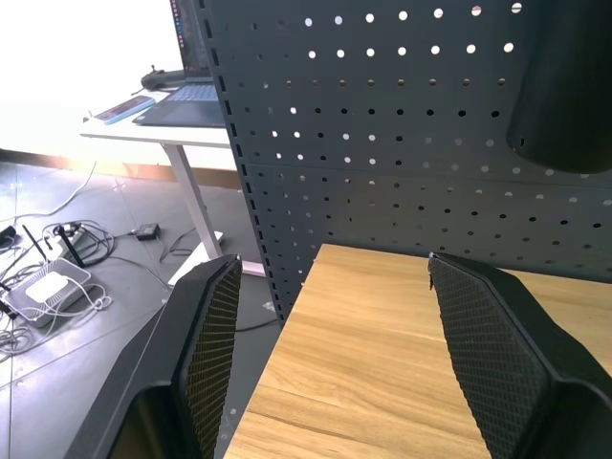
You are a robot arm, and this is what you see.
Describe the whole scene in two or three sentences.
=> Two black gripper fingers with textured inner faces reach over a light wood-grain surface, with a dark perforated panel standing behind it. To the left, a laptop sits on a white table. Cables and a small boxy device lie on the grey floor nearby.
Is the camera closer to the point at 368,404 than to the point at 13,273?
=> Yes
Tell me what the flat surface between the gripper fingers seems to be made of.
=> It seems to be made of wood or a wood-grain laminate.
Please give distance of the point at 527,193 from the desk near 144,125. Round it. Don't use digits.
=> Eighty-five centimetres
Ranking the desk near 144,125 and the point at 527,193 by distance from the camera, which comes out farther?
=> The desk near 144,125
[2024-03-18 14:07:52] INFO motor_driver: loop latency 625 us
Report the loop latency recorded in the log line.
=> The recorded loop latency is 625 us.
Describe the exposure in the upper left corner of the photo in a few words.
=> Very bright and overexposed.
